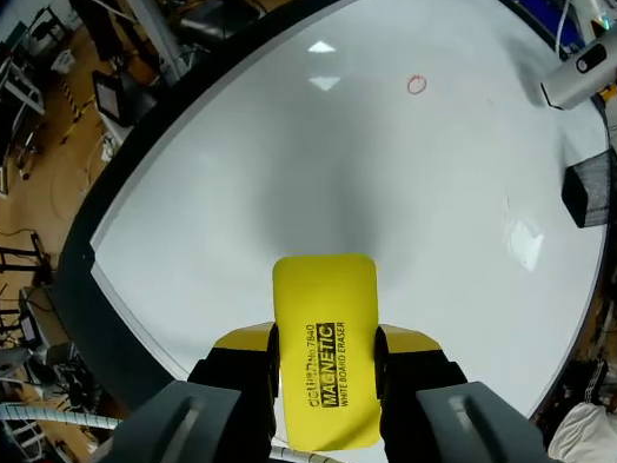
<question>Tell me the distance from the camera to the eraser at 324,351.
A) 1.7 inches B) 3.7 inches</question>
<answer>B</answer>
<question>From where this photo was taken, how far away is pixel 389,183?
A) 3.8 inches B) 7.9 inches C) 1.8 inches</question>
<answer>B</answer>
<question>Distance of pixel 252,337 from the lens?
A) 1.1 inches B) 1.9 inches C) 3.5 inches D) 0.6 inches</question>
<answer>C</answer>
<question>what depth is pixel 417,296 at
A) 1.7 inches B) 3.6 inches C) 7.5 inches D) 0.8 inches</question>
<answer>C</answer>
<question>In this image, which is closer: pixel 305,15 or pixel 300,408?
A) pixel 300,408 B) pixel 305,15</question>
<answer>A</answer>
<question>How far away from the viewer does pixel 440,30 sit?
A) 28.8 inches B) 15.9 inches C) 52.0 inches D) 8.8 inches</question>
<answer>D</answer>
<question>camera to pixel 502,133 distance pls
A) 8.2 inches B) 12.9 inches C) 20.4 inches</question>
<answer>A</answer>
